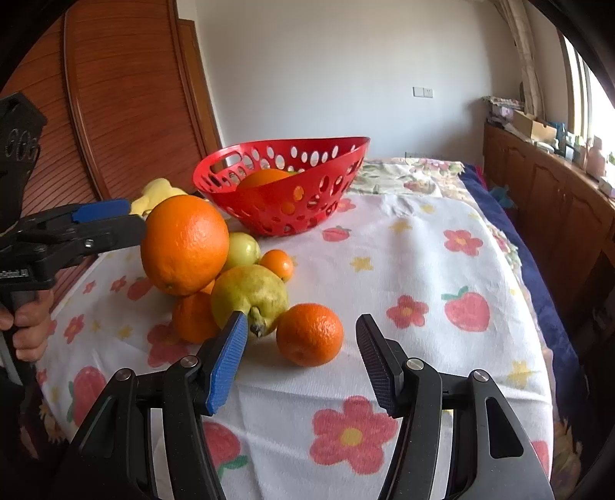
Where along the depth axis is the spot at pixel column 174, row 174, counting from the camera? approximately 104.1 centimetres
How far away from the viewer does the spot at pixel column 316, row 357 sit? approximately 13.9 centimetres
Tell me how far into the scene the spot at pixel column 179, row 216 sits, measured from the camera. approximately 15.6 centimetres
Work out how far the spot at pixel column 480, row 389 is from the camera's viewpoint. approximately 5.2 centimetres
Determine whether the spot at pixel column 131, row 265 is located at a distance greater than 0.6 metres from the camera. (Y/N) N
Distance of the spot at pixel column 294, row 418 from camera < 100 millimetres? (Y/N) N
